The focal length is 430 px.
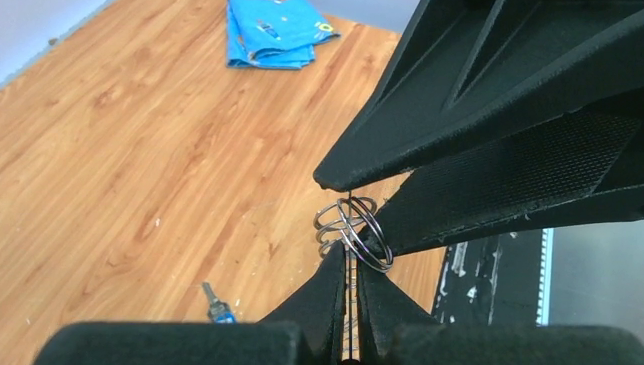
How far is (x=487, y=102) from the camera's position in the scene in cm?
9.5

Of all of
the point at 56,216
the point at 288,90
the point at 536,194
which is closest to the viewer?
the point at 536,194

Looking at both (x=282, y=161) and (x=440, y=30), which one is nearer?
(x=440, y=30)

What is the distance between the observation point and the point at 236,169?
0.608 m

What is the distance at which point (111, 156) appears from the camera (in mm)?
617

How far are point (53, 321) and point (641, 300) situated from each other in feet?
2.229

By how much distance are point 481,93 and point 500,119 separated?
0.010m

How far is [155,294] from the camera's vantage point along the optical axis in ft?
1.627

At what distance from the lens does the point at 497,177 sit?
4.79 inches

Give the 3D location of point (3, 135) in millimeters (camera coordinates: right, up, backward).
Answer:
(-446, 66, -637)

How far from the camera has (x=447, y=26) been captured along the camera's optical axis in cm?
12.2

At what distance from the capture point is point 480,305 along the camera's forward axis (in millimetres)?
490

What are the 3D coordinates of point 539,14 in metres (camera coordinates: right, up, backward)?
(0.056, 0.043, -0.107)

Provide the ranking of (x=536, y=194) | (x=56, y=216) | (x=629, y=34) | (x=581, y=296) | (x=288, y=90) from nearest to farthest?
(x=629, y=34)
(x=536, y=194)
(x=581, y=296)
(x=56, y=216)
(x=288, y=90)

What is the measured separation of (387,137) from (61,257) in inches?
21.11

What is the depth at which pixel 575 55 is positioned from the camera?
0.081m

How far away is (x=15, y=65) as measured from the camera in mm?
731

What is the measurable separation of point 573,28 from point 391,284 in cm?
7.4

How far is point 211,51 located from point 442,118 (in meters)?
0.733

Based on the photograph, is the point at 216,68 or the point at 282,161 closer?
the point at 282,161

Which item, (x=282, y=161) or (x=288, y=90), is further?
(x=288, y=90)

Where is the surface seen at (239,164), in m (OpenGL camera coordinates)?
(-0.114, 0.025, -0.613)

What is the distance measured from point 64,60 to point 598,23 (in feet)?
2.702
